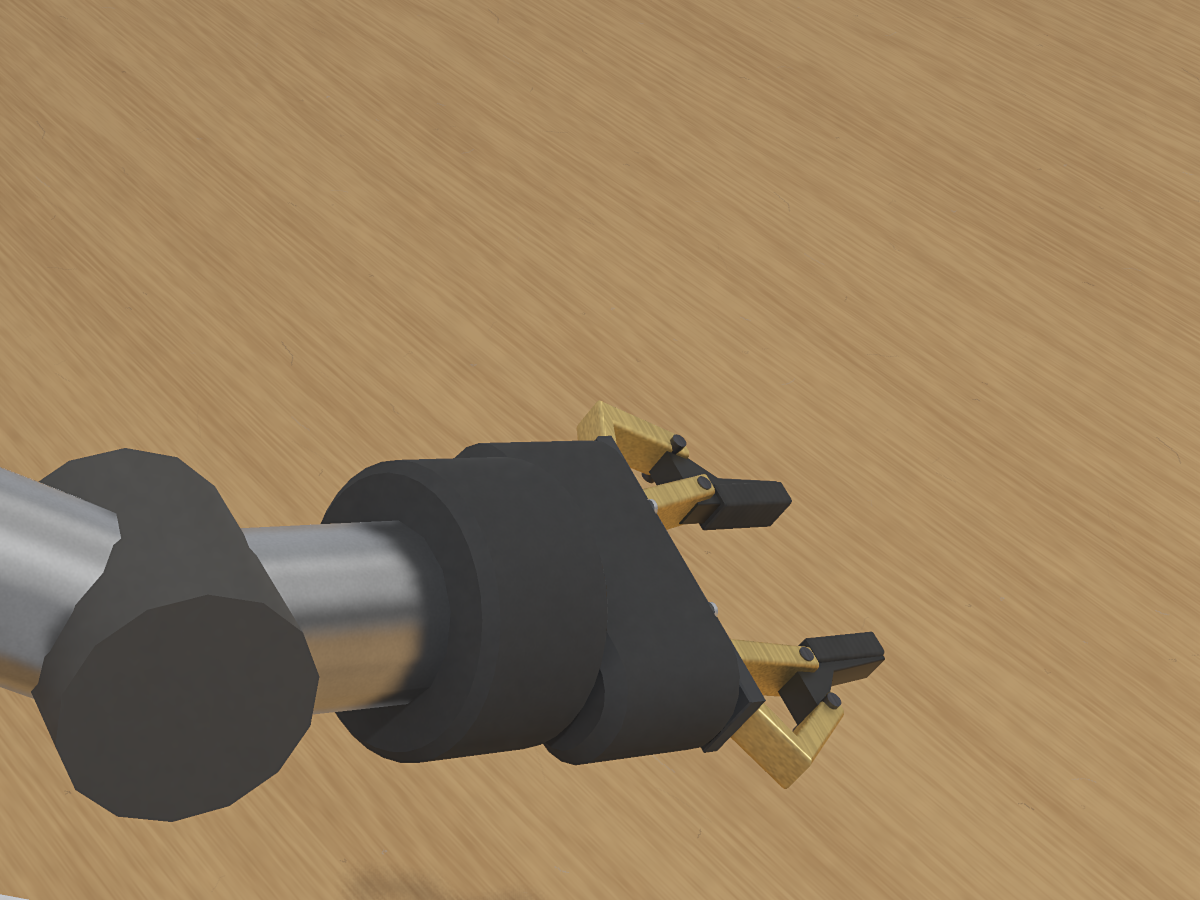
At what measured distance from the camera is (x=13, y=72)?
6.051ft

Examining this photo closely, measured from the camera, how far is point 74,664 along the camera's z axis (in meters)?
0.571

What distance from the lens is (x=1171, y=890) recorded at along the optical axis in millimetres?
1146

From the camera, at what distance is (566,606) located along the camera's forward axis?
0.649 m

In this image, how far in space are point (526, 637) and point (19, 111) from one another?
48.70 inches

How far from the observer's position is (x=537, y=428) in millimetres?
1458

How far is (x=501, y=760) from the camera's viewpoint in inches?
47.96

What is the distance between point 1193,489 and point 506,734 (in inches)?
32.41

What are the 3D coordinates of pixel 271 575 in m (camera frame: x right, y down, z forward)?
(-0.074, 0.028, 0.611)

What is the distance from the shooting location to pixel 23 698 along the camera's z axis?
1.256 meters

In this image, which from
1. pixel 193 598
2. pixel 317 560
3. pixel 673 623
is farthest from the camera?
pixel 673 623

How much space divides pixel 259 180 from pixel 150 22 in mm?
268

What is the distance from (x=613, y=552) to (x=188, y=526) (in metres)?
0.133

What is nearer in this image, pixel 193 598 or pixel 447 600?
pixel 193 598

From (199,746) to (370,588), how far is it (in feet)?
0.195

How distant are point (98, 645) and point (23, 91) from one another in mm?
1312

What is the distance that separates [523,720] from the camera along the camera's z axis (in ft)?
2.147

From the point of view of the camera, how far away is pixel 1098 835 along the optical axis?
1.176 m

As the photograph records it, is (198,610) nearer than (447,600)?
Yes

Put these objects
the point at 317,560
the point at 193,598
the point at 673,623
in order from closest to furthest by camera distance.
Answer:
the point at 193,598, the point at 317,560, the point at 673,623

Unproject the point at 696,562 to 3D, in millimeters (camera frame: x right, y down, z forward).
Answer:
(48, 56, 1351)

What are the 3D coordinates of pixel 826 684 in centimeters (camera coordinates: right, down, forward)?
(6.1, 6.3, 72.9)

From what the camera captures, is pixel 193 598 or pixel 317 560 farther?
pixel 317 560
